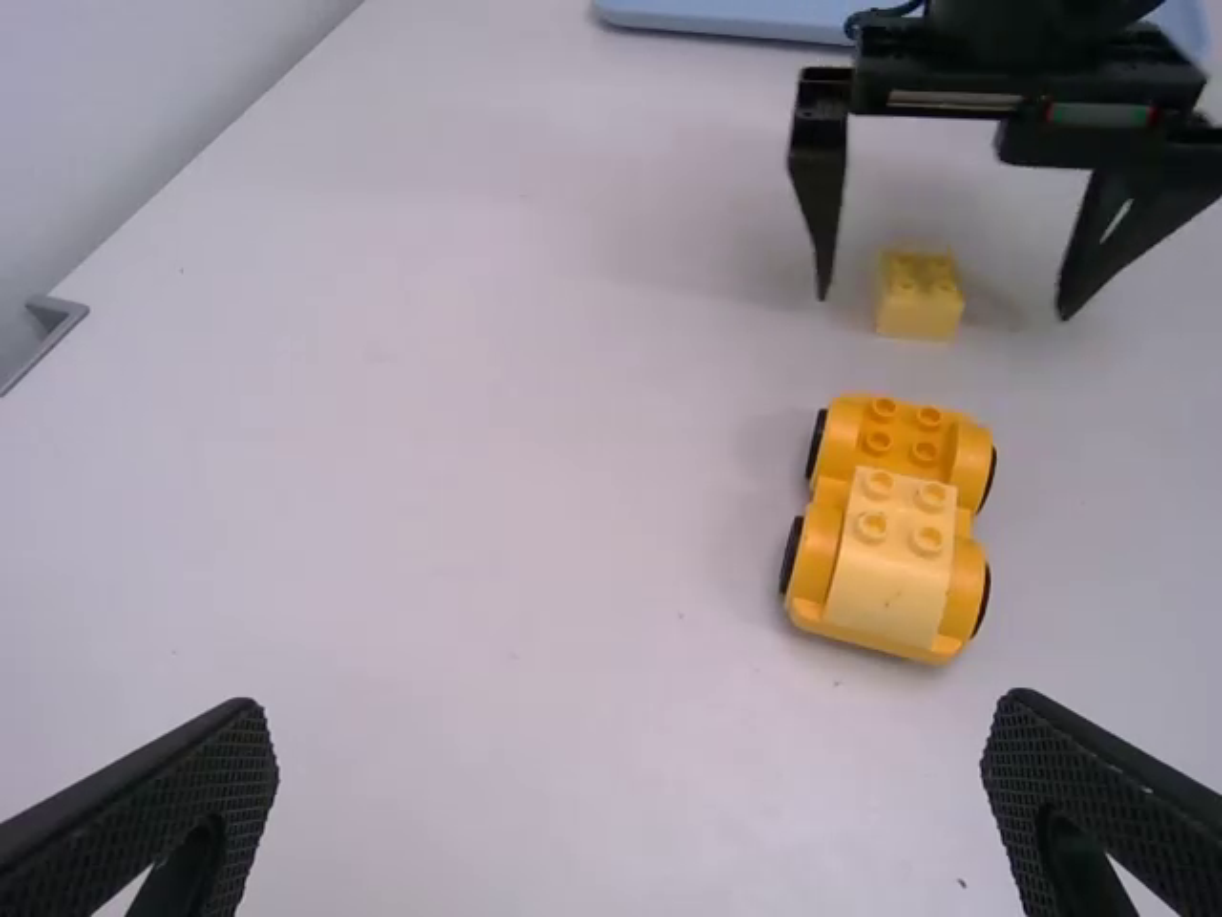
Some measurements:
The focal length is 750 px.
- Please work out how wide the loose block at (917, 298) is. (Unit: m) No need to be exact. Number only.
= 0.03
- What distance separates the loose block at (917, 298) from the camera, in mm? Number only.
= 309
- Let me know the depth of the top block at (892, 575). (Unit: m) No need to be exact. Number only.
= 0.22
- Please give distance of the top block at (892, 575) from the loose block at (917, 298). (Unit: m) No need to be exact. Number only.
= 0.14
